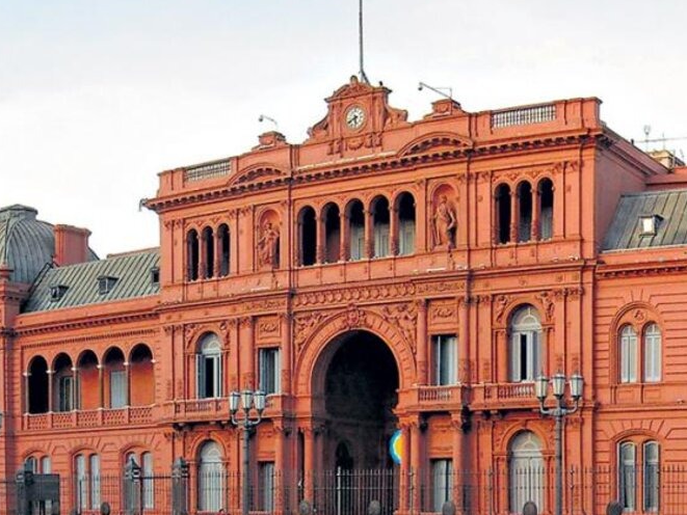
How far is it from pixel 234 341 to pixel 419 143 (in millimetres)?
11899

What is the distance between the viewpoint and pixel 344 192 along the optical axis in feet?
209

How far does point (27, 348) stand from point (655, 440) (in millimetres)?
33617

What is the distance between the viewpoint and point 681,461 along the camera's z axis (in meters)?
55.6

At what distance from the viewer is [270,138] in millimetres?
66568

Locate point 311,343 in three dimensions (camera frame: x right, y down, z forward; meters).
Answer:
(-1.26, 3.36, 64.30)

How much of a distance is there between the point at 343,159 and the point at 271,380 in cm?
956

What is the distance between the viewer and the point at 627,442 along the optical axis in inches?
2245

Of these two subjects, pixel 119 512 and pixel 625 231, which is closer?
pixel 625 231

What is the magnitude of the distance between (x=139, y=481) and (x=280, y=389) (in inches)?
261

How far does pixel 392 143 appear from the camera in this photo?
62.3 m

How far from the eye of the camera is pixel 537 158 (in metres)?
58.7

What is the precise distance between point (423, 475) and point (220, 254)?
545 inches

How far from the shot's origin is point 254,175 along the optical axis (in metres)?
66.4

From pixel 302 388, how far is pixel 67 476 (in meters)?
16.3

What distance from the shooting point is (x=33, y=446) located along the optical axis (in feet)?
254

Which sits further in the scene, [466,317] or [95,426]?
[95,426]

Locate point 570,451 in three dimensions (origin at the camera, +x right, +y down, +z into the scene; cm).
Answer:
(795, 680, 5754)

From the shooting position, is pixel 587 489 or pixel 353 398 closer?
pixel 587 489

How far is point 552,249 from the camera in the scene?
5834cm

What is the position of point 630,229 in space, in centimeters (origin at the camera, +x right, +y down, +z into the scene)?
(1025, -98, 5861)
